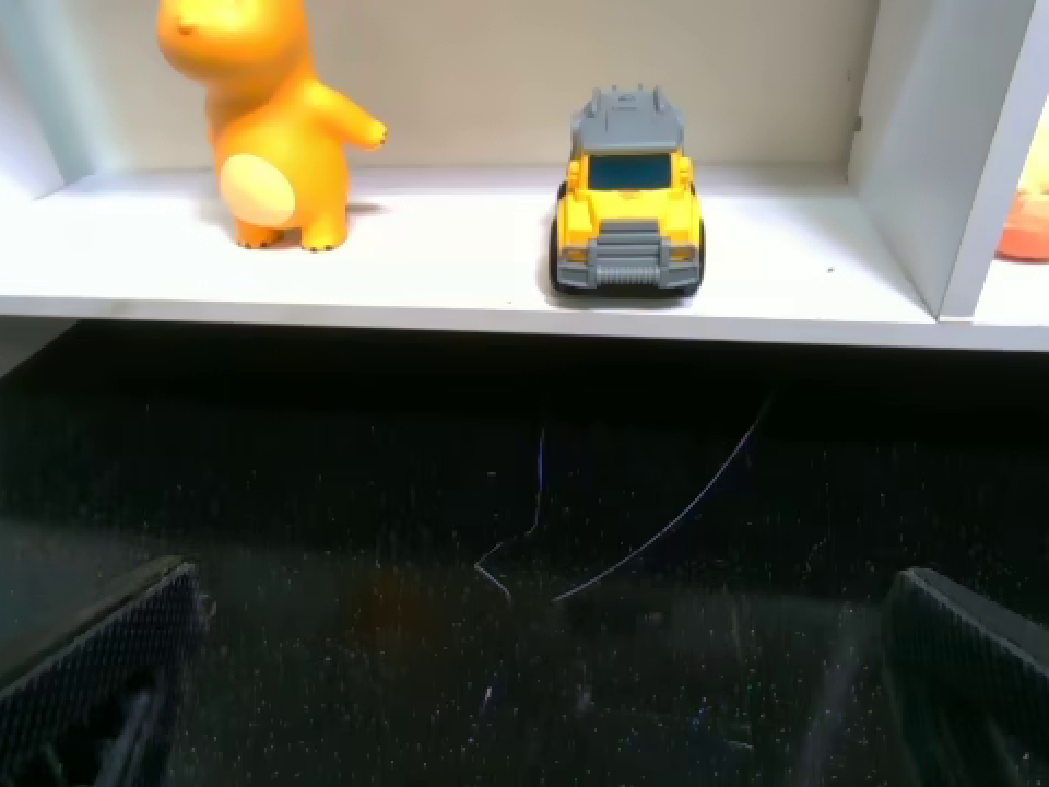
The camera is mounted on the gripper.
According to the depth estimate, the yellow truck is 272 mm from the camera.
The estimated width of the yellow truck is 53 mm.
